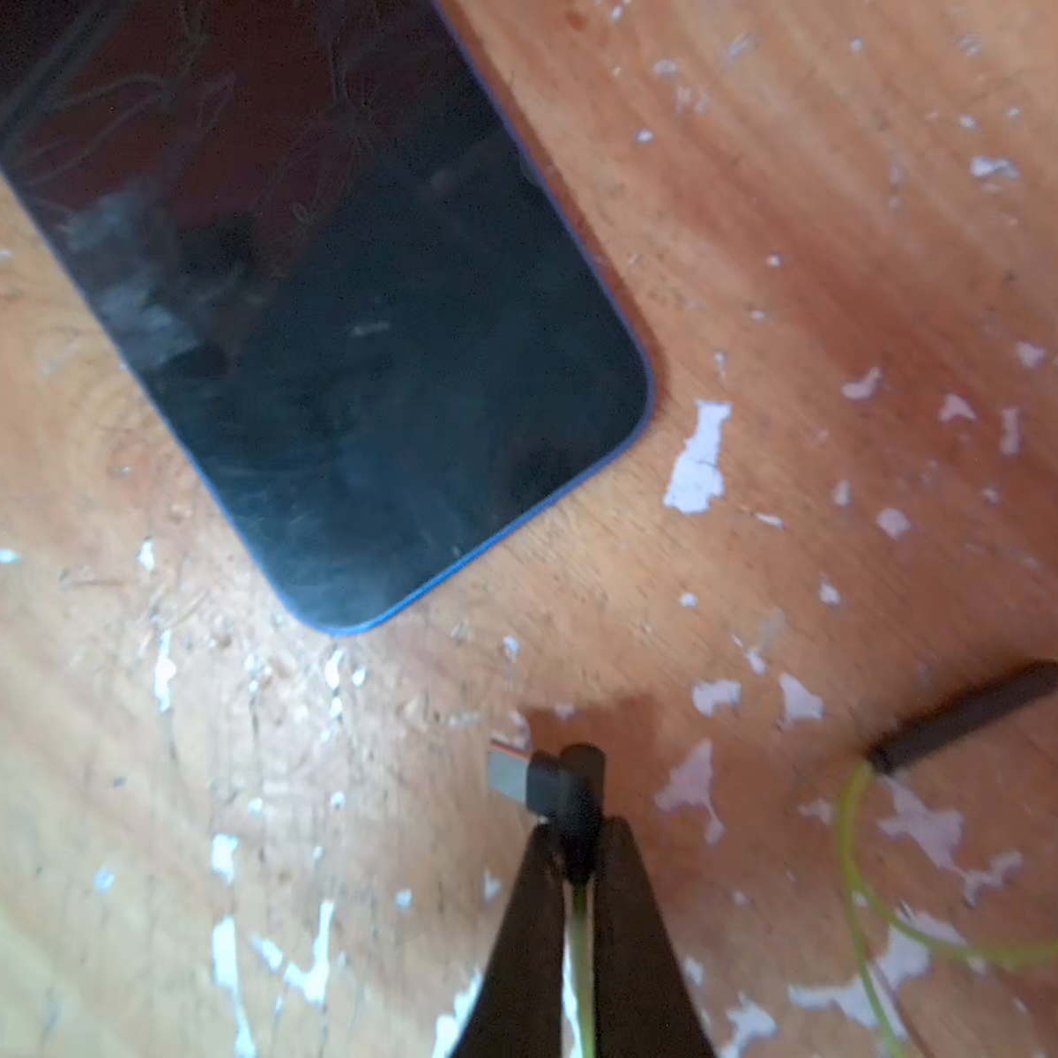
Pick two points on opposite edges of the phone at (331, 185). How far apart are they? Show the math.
Actual size ≈ 7.2 cm
Opposite edges: (107, 331), (485, 86)
Apparent size = sqrt((485 - 107)^2 + (331 - 86)^2) = 450 px
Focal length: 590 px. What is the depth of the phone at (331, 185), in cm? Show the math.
Depth = focal length * actual size / apparent size = 590 * 7.2 / 450 = 9.4 cm
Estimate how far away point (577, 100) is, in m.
0.106
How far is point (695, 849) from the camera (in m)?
0.107
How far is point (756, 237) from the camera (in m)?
0.108
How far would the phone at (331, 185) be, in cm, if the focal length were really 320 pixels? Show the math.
Depth = focal length * actual size / apparent size = 320 * 7.2 / 450 = 5.1 cm
